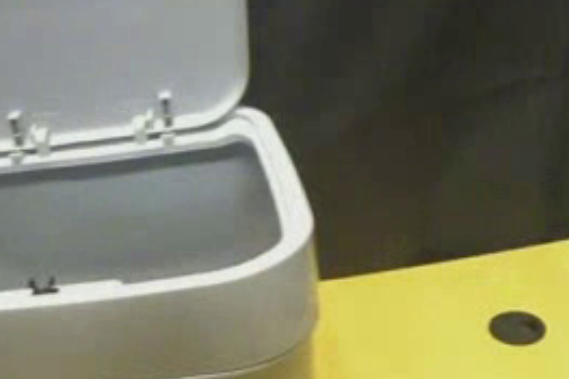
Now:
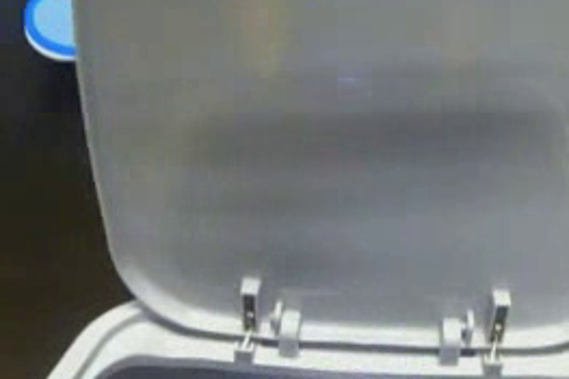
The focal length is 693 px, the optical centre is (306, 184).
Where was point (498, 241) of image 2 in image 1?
[150, 62]
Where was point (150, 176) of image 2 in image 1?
out of view
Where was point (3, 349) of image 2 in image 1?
out of view
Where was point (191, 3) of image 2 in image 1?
out of view
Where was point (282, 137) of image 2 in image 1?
[14, 21]
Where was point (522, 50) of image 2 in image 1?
out of view
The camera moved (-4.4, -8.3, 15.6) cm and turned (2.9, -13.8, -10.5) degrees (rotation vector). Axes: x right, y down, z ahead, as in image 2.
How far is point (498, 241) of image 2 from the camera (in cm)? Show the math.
In image 1: (150, 62)
Lens distortion: too large to triangulate
Depth by eye: about 21.6 cm
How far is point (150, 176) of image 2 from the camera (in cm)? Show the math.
In image 1: out of view, so can't triangulate
Depth by eye: about 22.0 cm
